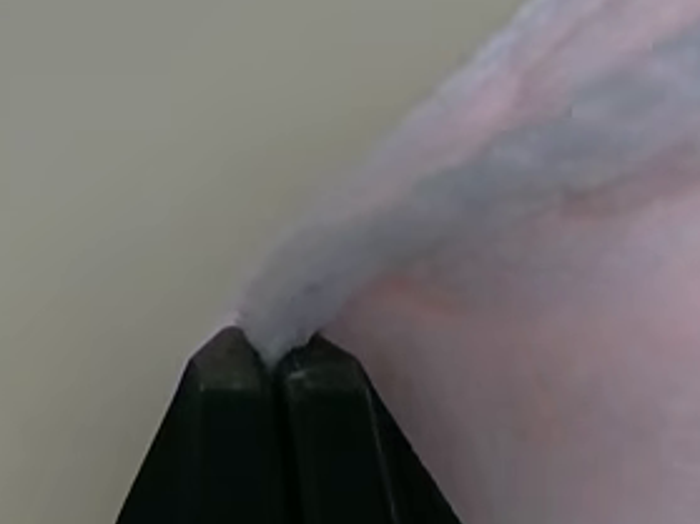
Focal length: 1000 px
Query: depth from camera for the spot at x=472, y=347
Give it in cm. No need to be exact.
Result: About 16 cm from the camera.
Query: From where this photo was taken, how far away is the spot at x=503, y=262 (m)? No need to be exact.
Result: Estimated at 0.16 m.
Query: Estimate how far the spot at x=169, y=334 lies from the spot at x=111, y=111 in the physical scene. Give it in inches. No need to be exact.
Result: 2 in or so.
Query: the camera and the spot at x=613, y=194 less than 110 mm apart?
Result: no
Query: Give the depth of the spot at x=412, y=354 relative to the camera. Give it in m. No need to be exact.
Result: Close to 0.16 m.
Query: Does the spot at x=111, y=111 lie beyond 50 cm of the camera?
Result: no
